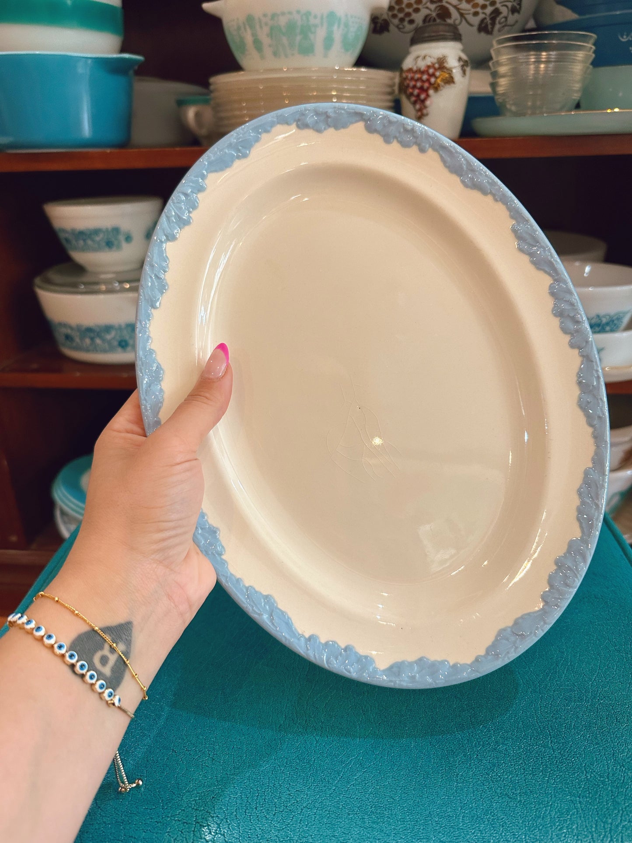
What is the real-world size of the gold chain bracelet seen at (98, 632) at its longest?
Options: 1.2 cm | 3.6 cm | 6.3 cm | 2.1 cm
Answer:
6.3 cm
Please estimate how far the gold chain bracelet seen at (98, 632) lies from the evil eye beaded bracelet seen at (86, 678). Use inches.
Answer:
0.7 in.
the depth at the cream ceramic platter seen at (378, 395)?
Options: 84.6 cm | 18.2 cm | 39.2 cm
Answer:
39.2 cm
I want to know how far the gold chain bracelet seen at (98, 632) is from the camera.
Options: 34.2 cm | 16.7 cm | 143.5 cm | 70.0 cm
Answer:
34.2 cm
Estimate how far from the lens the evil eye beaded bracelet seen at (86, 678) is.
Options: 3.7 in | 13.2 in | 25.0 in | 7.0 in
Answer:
13.2 in
